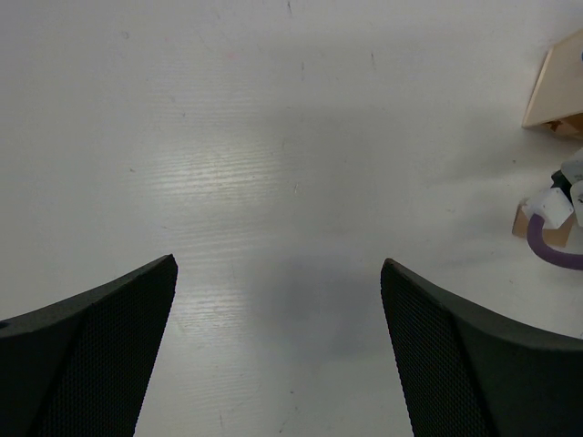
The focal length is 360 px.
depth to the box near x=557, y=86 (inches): 12
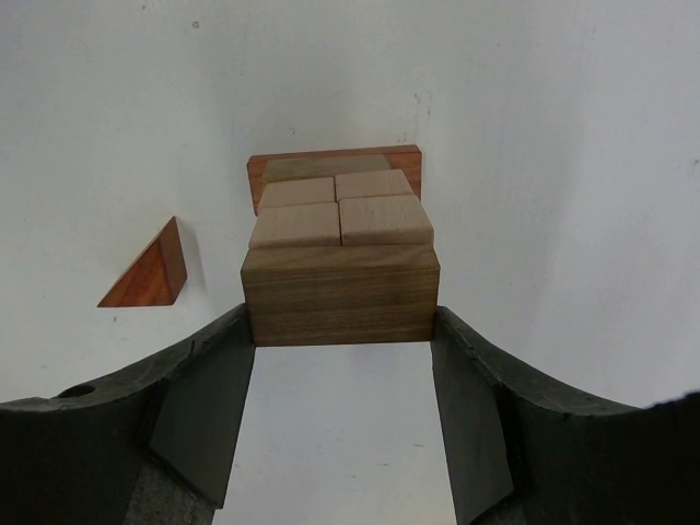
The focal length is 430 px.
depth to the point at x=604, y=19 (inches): 8
